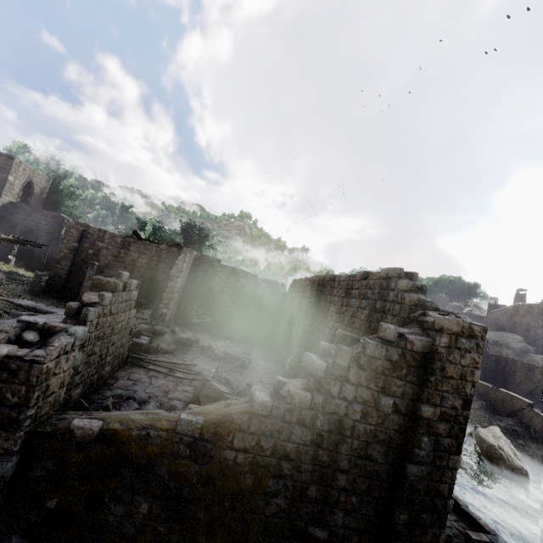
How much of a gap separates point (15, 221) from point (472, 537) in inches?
1610

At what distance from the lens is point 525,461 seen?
24219 mm

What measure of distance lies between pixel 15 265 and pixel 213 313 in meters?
20.8

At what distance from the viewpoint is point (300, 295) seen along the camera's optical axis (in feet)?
66.5

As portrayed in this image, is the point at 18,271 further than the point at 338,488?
Yes

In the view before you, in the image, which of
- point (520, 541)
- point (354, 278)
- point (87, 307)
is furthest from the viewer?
point (520, 541)

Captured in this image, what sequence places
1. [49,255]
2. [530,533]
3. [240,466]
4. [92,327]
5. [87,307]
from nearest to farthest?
1. [240,466]
2. [87,307]
3. [92,327]
4. [530,533]
5. [49,255]

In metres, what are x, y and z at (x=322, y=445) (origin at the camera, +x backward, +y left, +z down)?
(-6.55, -1.24, 4.21)

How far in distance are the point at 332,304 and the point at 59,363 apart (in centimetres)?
1158

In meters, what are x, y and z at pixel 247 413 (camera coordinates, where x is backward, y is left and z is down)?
(-6.30, 0.56, 3.30)

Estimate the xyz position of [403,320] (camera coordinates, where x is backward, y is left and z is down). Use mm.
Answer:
(-8680, -4218, 1560)

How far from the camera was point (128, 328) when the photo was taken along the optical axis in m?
11.5

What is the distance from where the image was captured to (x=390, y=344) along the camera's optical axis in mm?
6910

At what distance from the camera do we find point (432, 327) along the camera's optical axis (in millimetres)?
7129

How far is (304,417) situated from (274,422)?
73 cm

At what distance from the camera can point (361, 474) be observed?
262 inches

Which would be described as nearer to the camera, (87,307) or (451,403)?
(451,403)

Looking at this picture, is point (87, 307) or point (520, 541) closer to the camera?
point (87, 307)

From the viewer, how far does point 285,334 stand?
21.8m

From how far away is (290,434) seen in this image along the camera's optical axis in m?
6.45

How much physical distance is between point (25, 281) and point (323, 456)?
28.8 m

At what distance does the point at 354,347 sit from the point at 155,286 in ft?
103

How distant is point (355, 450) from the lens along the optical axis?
6.66m
